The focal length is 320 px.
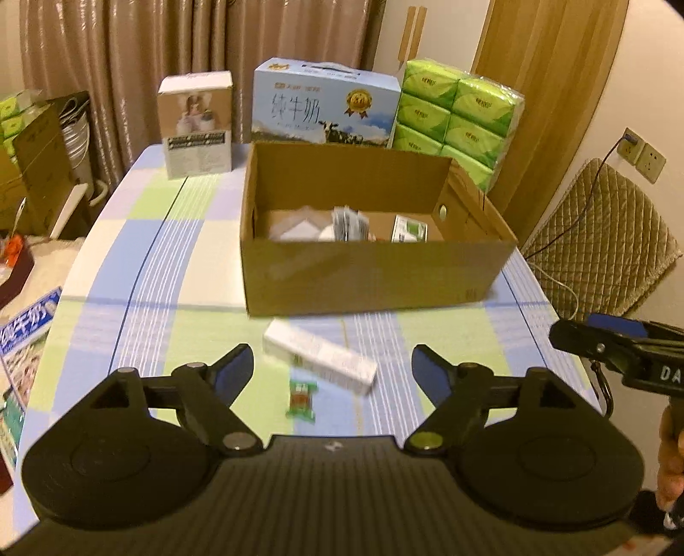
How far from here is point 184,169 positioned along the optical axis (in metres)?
0.546

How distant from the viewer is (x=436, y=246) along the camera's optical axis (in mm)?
332

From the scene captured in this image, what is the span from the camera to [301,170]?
471 mm

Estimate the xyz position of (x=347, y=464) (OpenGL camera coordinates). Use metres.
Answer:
(0.003, -0.037, -0.053)

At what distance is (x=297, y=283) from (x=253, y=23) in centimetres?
130.5

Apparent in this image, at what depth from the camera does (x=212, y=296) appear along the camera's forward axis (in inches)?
15.56

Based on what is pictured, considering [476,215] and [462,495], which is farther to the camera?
[476,215]

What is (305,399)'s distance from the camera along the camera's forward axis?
0.311 metres

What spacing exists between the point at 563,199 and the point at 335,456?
1064 mm

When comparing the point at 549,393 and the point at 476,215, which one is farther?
the point at 476,215

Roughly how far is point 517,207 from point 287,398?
97.0cm

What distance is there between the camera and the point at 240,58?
3.693 ft

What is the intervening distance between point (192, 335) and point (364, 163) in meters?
0.352

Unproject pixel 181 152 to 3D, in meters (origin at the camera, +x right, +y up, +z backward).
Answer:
(-0.283, 0.223, -0.516)

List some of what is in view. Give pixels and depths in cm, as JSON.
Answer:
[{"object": "open cardboard box", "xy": [372, 274], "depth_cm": 35.1}, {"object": "white-and-brown carton", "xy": [197, 124], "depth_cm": 49.0}, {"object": "small green-and-red sachet", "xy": [302, 396], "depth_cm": 31.2}, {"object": "padded chair", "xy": [599, 231], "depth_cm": 67.4}, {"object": "long white box", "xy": [321, 357], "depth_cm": 32.1}, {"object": "blue milk carton", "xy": [327, 109], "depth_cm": 53.9}]

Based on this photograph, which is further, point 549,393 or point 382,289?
point 382,289

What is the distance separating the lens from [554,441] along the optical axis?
0.050 meters

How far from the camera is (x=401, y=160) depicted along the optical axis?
48.2cm
